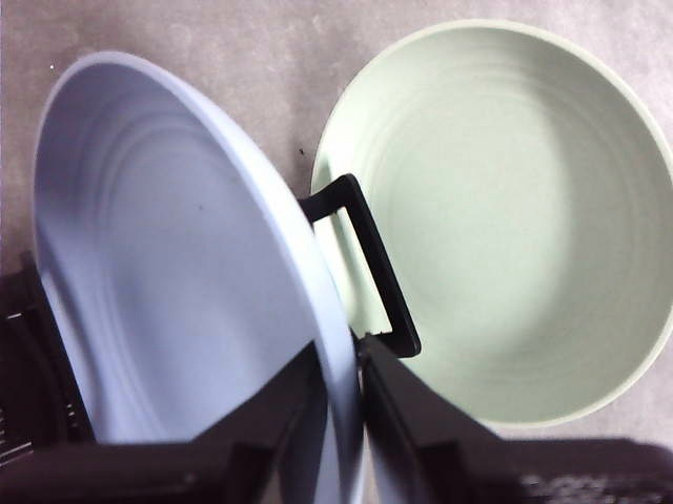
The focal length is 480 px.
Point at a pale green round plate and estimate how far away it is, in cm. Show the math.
Pixel: (510, 165)
Edges: (418, 32), (613, 397)
Size in pixels = √((613 − 418)² + (397 − 32)²) = 414 px
True size ≈ 17.9 cm
Distance from the camera = focal length × true size ÷ size in pixels = 480 × 17.9 ÷ 414 = 20.8 cm
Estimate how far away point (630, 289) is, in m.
0.191
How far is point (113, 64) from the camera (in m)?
0.147
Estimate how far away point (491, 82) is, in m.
0.219
